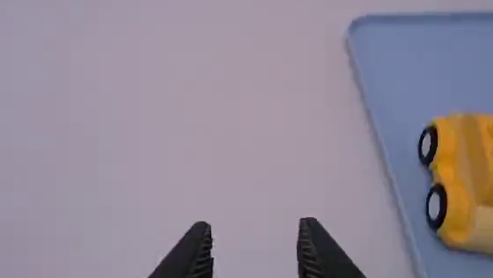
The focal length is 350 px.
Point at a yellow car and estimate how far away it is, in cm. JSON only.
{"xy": [491, 183], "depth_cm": 19.6}
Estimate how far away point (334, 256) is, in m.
0.069
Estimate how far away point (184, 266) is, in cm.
6.7
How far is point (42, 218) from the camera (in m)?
0.244
